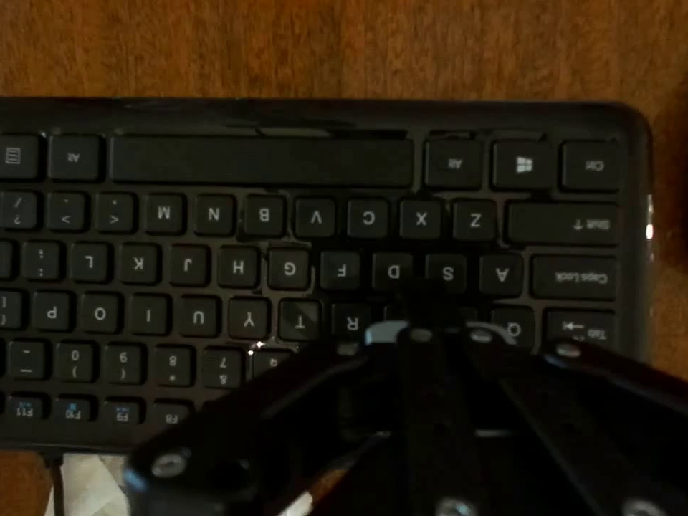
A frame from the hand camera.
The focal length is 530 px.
From the camera, how far is the rectangular keyboard located at (239, 268) in mm? Answer: It's about 191 mm away.
From the camera, how far is pixel (181, 352) in mm? Answer: It's about 192 mm away.
From the camera, how far is pixel (3, 97) in mm? Answer: It's about 199 mm away.
From the camera, how far is pixel (368, 165) in mm? Answer: It's about 189 mm away.
From the camera, how far is pixel (70, 61) in mm? Answer: It's about 207 mm away.
From the camera, how far is pixel (284, 219) in mm? Answer: It's about 191 mm away.
Is pixel (141, 170) more remote from the camera than pixel (474, 446)? Answer: yes
